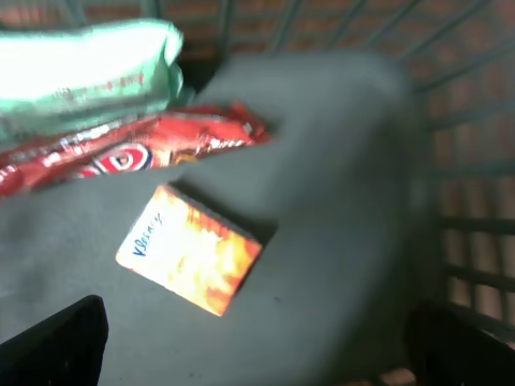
Tapping the shiny red foil wrapper at (112, 156) on its left edge sends it which way, toward the centre or away from the centre of the image?
1) away from the centre 2) toward the centre
Answer: 2)
If you stood in front of the camera, facing it, which way, right or left, would you turn your head to look straight at the pale green-and-white plastic packet at (47, 70)?
1) right 2) left
Answer: 1)
Viewing this image upside down (turned, not mirrored), which side of the small orange-and-white cardboard pack at (189, 249) is the pale green-and-white plastic packet at (47, 70) on, left or right?
1) right 2) left
Answer: 1)
